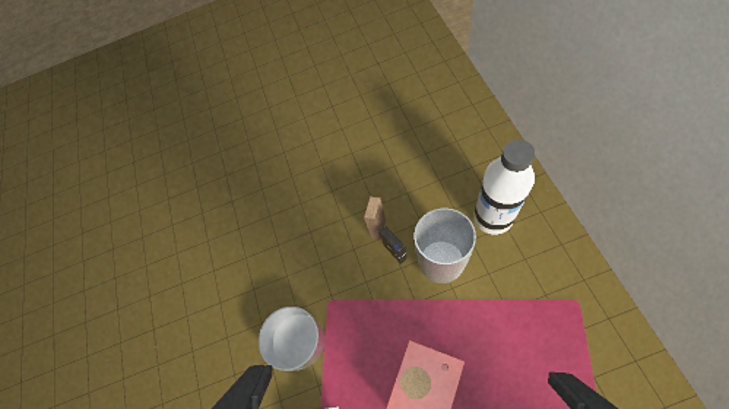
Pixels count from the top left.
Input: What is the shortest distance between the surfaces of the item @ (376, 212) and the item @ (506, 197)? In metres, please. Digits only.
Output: 0.122
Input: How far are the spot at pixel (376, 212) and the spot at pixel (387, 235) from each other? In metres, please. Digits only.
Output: 0.033
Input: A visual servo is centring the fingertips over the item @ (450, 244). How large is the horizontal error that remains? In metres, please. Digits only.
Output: 0.152
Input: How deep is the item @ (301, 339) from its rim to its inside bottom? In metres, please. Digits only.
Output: 0.037
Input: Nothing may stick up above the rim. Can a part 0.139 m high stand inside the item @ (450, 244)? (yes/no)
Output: No.
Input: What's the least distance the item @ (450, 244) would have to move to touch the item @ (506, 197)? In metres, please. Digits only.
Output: 0.038
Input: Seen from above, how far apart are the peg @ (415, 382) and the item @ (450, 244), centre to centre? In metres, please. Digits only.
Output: 0.156
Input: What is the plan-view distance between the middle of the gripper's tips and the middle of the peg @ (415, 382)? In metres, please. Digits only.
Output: 0.006
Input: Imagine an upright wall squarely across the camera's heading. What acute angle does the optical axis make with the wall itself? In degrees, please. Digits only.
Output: 28
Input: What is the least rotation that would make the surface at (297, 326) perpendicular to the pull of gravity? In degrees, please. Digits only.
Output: 0
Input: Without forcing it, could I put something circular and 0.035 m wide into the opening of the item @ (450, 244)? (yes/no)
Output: Yes.
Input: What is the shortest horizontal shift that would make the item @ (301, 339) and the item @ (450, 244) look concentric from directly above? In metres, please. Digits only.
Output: 0.216
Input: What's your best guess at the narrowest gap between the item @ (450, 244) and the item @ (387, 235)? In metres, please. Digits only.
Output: 0.014
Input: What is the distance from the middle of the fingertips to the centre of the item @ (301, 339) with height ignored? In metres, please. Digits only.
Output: 0.165
